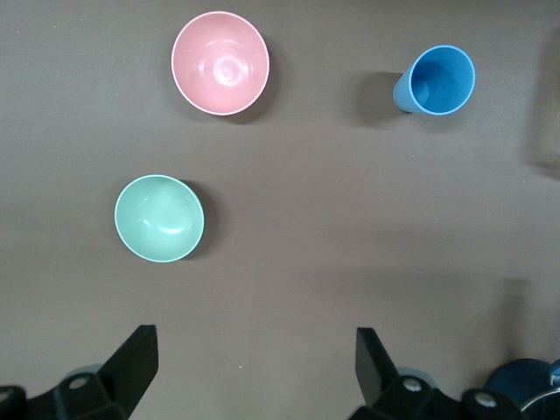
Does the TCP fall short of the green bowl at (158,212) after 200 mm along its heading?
Yes.
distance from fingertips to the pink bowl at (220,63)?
44.7 cm away.
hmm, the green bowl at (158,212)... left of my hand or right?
I'd say left.
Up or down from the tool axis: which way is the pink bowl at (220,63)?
It's up in the gripper's frame.
